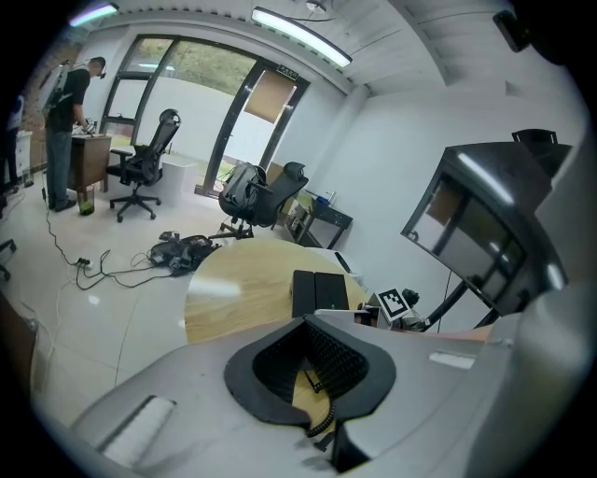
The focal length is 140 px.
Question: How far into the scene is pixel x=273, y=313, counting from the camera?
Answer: 26.5 cm

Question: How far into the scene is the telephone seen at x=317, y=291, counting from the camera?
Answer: 28.5 cm

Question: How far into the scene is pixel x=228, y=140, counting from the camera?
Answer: 177.2 cm

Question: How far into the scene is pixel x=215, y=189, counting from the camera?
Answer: 211.4 cm

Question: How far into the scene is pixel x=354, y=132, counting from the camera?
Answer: 158.5 cm

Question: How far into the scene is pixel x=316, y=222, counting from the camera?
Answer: 182.9 cm

